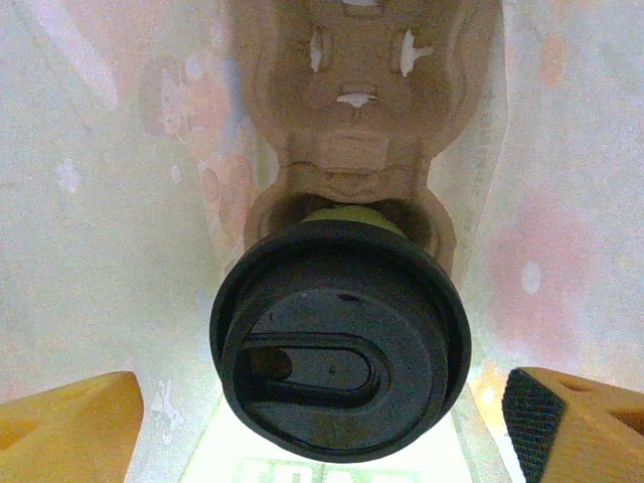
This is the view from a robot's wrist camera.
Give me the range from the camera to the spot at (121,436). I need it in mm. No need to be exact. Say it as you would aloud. eighty-six millimetres
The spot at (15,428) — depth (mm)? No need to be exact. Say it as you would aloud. seventy millimetres
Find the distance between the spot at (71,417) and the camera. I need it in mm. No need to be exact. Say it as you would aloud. seventy millimetres
